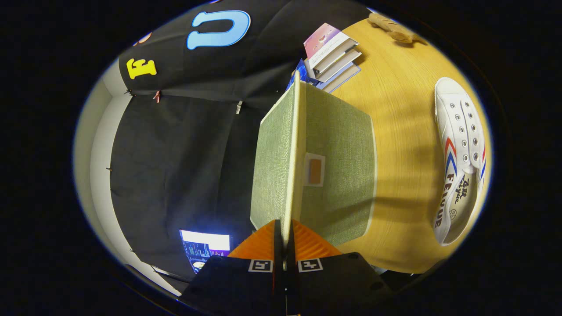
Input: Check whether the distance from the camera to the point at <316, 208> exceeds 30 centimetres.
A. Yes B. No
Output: B
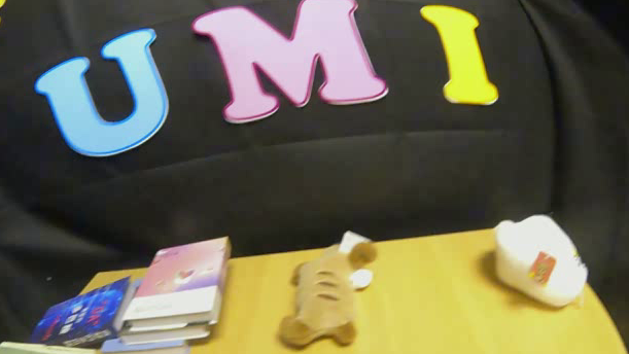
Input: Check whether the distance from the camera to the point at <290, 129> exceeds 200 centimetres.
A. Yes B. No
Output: B
